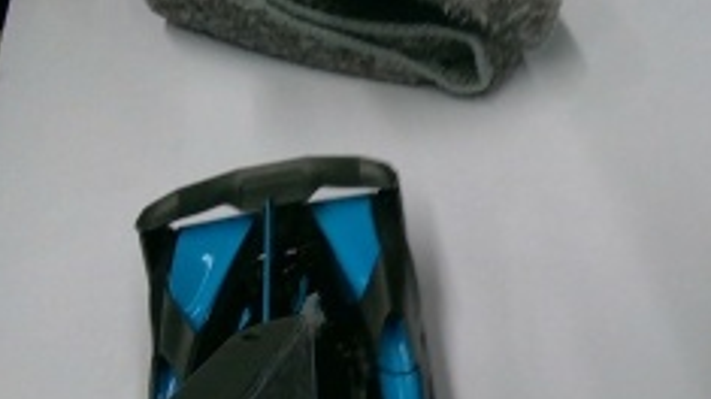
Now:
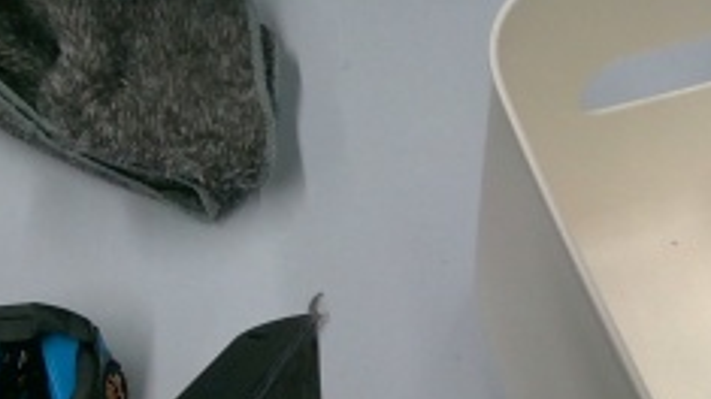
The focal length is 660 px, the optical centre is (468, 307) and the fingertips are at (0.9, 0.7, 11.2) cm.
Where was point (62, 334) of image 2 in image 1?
[344, 194]
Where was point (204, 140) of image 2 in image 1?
out of view
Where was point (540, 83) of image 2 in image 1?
out of view
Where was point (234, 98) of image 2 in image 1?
out of view
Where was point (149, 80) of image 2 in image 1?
out of view
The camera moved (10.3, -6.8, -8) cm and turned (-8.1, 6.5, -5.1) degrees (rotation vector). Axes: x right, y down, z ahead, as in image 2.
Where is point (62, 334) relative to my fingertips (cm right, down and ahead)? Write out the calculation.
Same point in image 1: (344, 194)
Lens distortion: small
Corrected for the turn = (344, 194) rotated by (8.1, -6.5, 5.1) degrees = (274, 75)
Shift in y = 75 − 334 = -259 px
Pixels from centre = 75 − 307 = -232 px
Depth = (focal length × move down − pixels from centre × move ahead) ÷ shift = (660 × (-6.8) − (-232) × (-8)) ÷ (-259) = (-4488 − 1856) ÷ (-259) = -6344 ÷ (-259) = 24.5 cm
Right of the camera = (x − centre x) × depth ÷ focal length = (62 − 468) × 24.5 ÷ 660 = -15.1 cm
Down from the camera = (y − centre y) × depth ÷ focal length = (334 − 307) × 24.5 ÷ 660 = 1.0 cm
Offset = (right, down, depth) − fingertips = (-15.1, 1.0, 24.5) − (0.9, 0.7, 11.2) = (-16.0, 0.3, 13.3) cm
Would the fingertips close on that exact spot? no
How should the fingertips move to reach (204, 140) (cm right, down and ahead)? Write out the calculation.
Same point in image 1: out of view, so can't triangulate
Estimated depth ≈ 27.1 cm
Right of the camera = (x − centre x) × depth ÷ focal length = (204 − 468) × 27.1 ÷ 660 = -10.8 cm
Down from the camera = (y − centre y) × depth ÷ focal length = (140 − 307) × 27.1 ÷ 660 = -6.9 cm
Offset = (right, down, depth) − fingertips = (-10.8, -6.9, 27.1) − (0.9, 0.7, 11.2) = (-11.7, -7.6, 15.9) cm
Would the fingertips close on that exact spot? no
